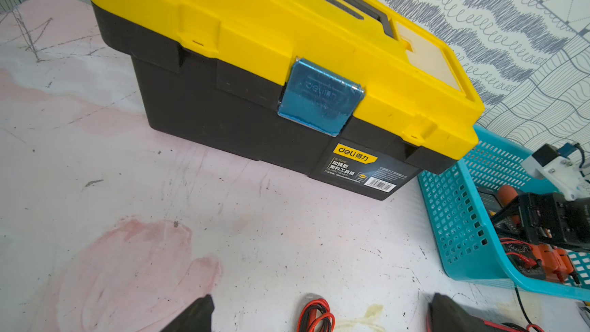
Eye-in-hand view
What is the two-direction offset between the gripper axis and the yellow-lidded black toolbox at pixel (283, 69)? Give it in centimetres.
left 3.2 cm, up 7.9 cm
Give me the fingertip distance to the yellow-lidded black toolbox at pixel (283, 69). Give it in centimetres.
16.7 cm
